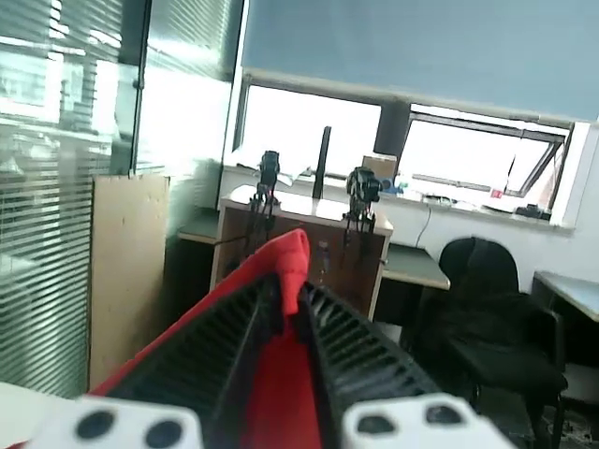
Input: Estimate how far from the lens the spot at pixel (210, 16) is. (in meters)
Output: 1.75 m
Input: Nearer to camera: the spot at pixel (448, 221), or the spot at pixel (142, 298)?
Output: the spot at pixel (142, 298)
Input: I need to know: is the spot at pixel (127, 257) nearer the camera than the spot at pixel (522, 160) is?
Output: yes
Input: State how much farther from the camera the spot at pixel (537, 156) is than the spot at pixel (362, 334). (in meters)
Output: 2.11 m
